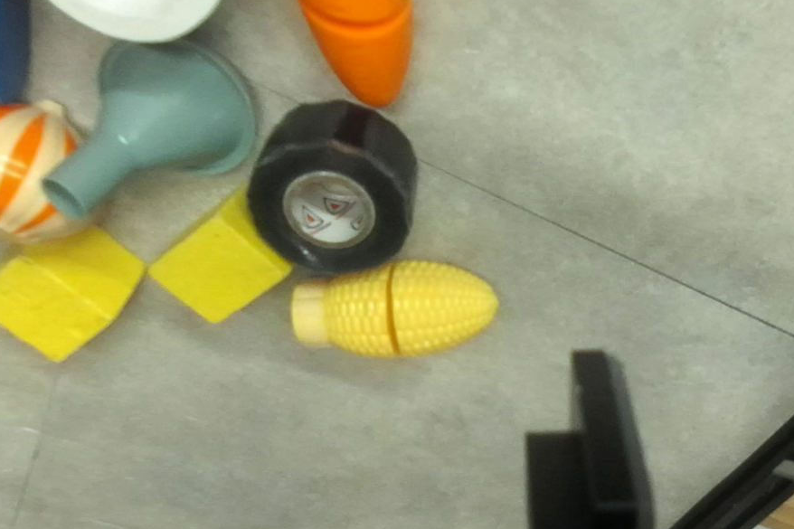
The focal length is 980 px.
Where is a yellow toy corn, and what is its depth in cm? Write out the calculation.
Position in the image: (396, 310)
Edge pixels: (291, 308), (497, 308)
Apparent span = 497 - 291 = 206 px
Actual span: about 7.9 cm
Depth = focal length * actual span / apparent span = 980 * 7.9 / 206 = 37.6 cm
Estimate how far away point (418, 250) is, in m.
0.382
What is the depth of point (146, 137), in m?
0.320
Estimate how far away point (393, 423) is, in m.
0.452
